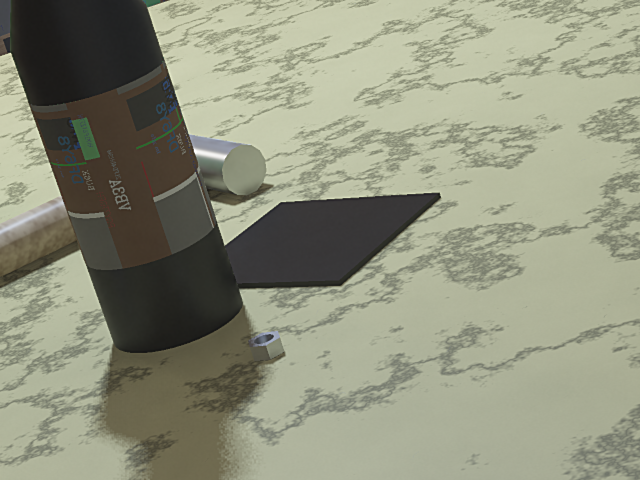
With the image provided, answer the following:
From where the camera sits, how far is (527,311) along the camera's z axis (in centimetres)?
71.2

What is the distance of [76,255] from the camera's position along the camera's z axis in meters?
0.941

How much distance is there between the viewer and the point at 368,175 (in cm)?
92.7

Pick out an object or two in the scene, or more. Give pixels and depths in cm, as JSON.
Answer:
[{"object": "nut", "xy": [266, 346], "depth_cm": 73.8}]

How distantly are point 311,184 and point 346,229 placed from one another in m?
0.092

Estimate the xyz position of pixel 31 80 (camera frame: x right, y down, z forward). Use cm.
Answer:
(-11.8, -6.5, 75.2)

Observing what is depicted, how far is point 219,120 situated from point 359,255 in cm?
31.4

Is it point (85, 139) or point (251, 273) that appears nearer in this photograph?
point (85, 139)

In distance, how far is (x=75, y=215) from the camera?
774 mm

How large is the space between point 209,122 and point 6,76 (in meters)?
0.349

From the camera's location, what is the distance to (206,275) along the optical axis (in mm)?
782

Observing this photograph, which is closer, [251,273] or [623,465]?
[623,465]

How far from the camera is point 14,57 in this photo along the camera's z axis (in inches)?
29.80

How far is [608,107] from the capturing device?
919mm

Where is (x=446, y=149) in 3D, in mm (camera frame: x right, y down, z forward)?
(64, -46, 930)

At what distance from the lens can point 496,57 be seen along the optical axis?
3.491 feet

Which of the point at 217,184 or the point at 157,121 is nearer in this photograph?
the point at 157,121

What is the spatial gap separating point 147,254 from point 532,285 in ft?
0.530
